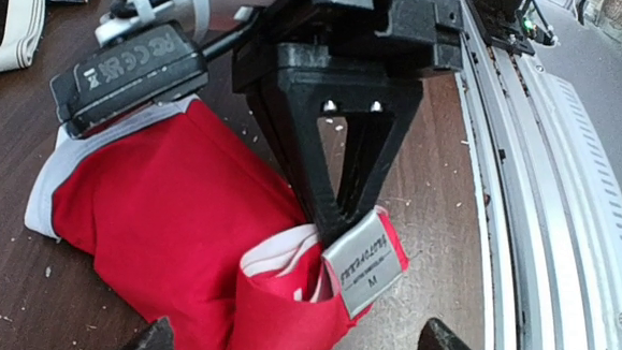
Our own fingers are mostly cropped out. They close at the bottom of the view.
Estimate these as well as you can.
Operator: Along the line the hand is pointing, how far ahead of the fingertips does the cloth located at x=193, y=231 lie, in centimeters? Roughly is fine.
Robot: about 5 cm
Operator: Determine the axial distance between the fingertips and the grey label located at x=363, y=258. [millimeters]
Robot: about 48 mm
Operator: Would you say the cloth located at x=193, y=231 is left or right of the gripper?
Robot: left
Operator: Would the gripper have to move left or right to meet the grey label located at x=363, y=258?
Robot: right
